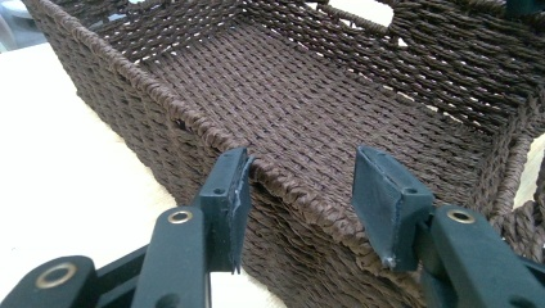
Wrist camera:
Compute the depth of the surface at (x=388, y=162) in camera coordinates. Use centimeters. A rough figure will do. approximately 9 centimeters
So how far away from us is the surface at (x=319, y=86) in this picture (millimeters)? approximately 322 millimeters
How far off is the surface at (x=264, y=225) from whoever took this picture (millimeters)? approximately 135 millimeters
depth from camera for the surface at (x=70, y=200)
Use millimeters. approximately 226 millimeters
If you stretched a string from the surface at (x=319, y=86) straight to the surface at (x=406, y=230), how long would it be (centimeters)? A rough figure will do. approximately 27 centimeters
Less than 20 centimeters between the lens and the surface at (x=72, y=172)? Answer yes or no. no
